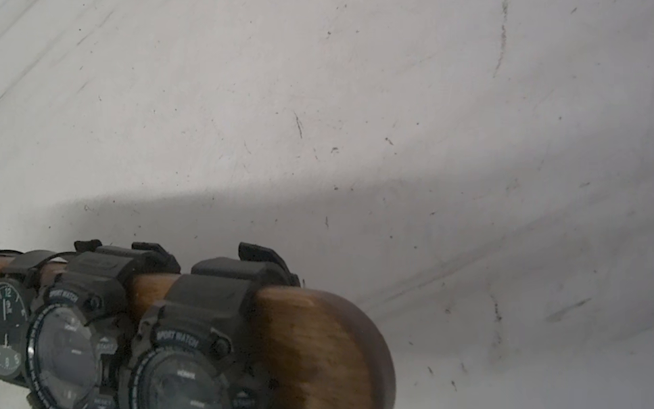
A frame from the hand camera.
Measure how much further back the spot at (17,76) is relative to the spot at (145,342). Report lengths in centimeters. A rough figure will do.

Approximately 26 cm

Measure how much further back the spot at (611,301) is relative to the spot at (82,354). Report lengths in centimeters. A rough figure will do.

Approximately 5 cm

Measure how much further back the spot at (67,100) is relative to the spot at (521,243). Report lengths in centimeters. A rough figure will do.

Approximately 14 cm

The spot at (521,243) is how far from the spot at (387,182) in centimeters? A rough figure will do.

Approximately 6 cm

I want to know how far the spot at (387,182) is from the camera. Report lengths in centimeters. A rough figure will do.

Approximately 24 cm

